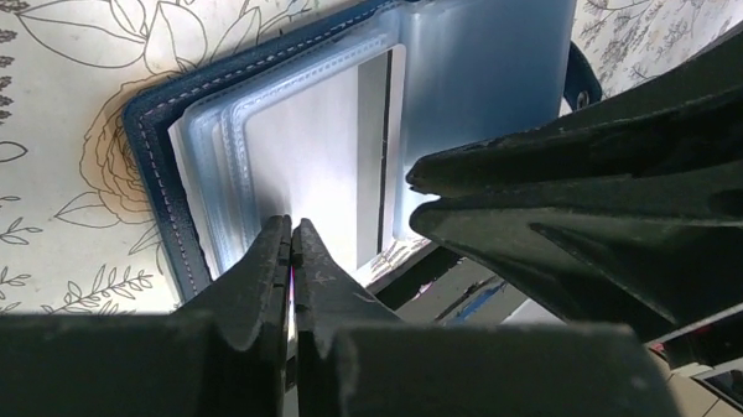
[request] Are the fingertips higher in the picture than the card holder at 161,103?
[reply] No.
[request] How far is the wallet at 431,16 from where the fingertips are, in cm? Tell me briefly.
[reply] roughly 7.1 cm
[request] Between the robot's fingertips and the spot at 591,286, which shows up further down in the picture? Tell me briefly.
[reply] In the picture, the spot at 591,286 appears further down.
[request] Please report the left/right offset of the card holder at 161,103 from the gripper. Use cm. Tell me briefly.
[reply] I'd say 2.8 cm to the left.
